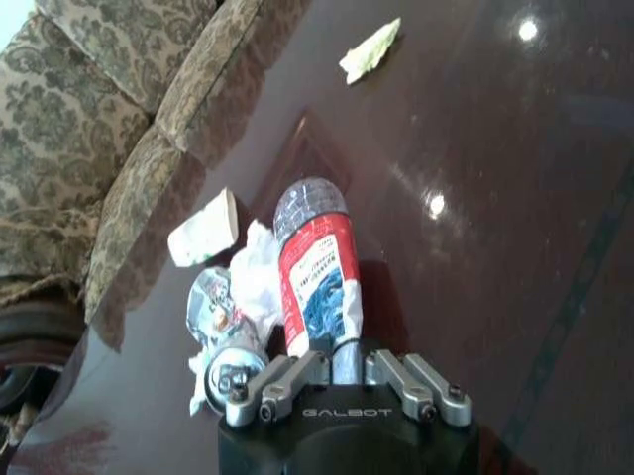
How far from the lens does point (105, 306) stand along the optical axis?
26.22 inches

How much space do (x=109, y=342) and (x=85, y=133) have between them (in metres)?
1.13

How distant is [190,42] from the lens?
1.46 m

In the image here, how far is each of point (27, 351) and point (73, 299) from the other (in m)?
0.16

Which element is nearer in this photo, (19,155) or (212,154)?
(212,154)

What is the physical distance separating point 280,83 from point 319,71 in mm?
95

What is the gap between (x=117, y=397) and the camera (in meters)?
0.47

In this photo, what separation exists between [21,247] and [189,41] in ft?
2.96

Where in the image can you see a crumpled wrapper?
(258, 279)

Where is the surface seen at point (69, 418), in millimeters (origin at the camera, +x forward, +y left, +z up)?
(564, 446, -231)

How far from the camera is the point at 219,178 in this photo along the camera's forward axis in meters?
0.55

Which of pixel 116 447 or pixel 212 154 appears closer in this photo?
pixel 116 447

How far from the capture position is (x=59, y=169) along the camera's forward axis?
1.35 metres

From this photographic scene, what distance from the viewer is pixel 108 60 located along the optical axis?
1.37 metres

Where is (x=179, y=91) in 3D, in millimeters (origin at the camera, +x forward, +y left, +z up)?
(1178, 522, 424)

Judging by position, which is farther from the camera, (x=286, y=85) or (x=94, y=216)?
(x=94, y=216)

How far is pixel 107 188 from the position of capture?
1.42 metres

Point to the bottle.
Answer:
(315, 265)

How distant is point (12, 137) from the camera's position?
127.7 cm
